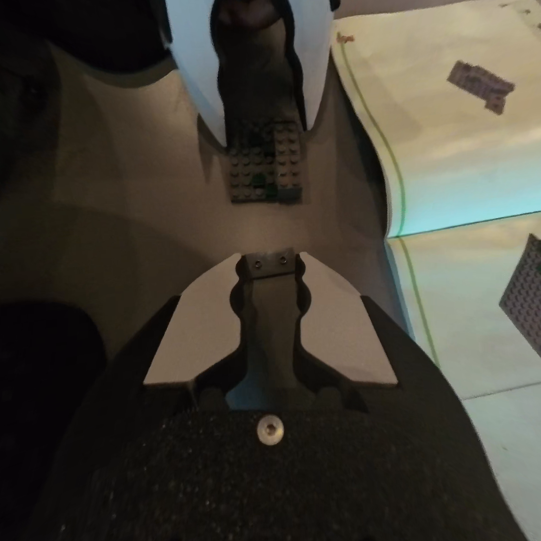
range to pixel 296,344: 0.08 metres.
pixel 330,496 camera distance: 0.04 metres.
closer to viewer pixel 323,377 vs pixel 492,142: Pixel 323,377.
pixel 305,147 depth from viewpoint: 0.16 metres.
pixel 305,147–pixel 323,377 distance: 0.16 metres.
